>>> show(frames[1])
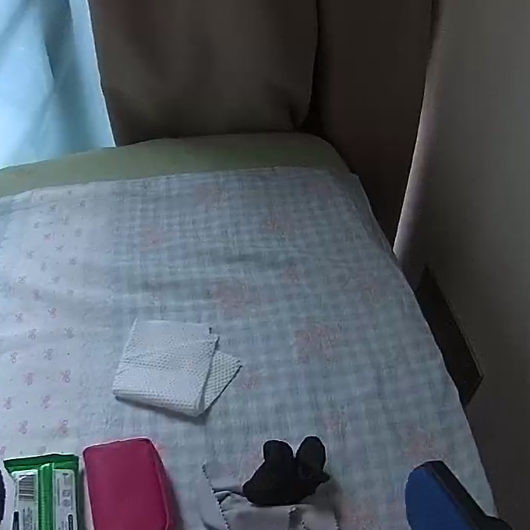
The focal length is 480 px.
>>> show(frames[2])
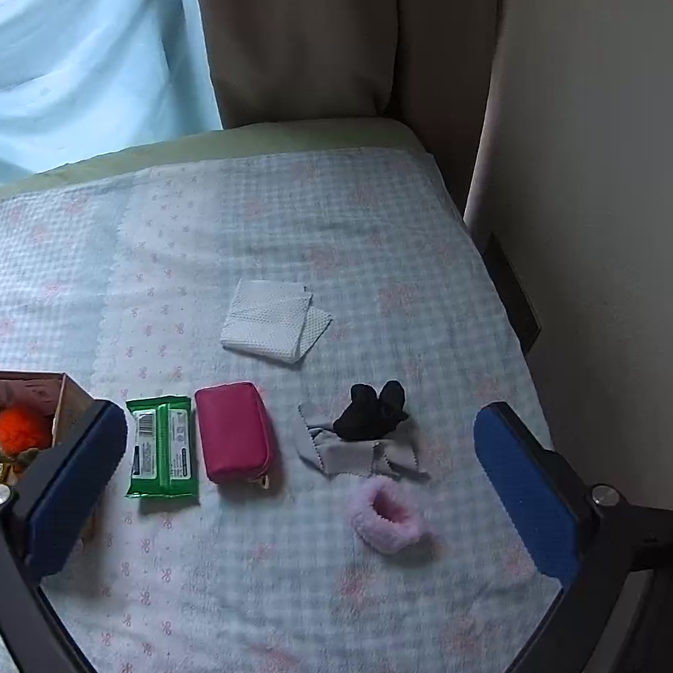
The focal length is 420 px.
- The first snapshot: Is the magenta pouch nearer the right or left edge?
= left
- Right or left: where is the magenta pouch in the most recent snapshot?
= left
